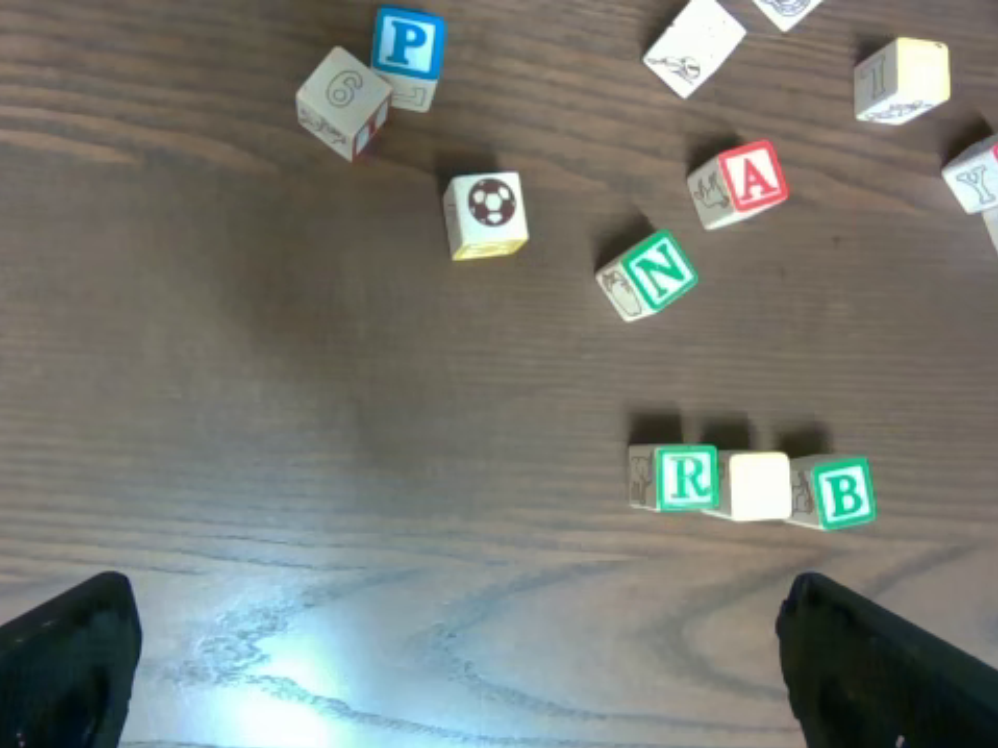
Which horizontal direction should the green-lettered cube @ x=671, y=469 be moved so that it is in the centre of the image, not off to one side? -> left
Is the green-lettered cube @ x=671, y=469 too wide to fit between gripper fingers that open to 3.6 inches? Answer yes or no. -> No.
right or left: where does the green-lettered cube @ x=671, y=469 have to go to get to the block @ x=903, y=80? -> right
